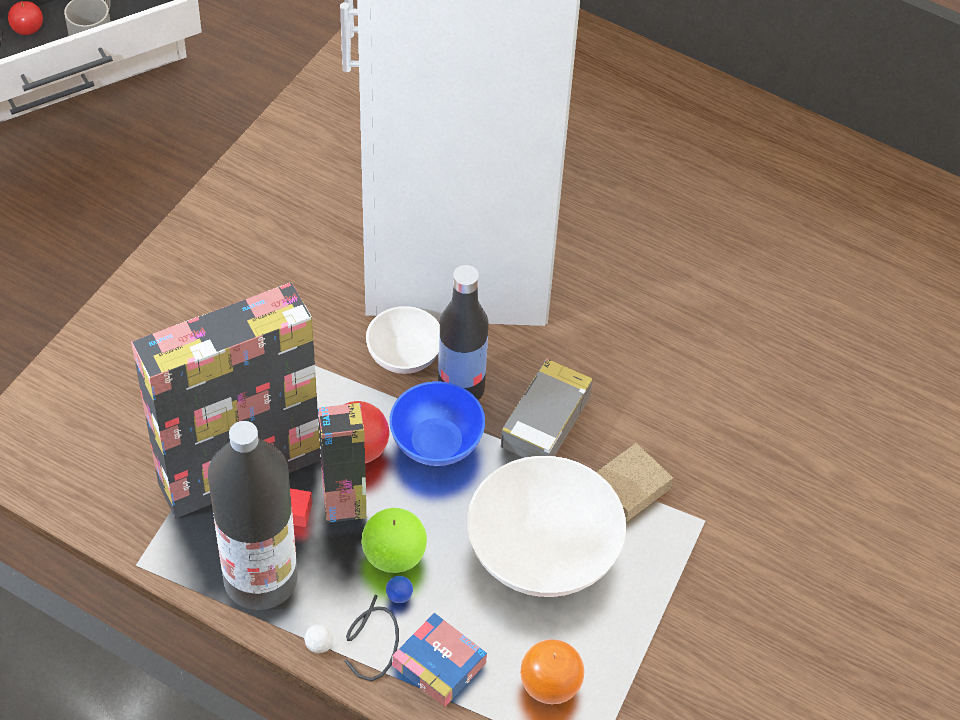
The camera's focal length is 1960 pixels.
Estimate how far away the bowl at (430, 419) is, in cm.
245.0
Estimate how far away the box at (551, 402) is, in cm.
255.4
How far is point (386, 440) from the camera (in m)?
2.405
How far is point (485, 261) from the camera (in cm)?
246.3
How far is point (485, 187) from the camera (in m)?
2.348
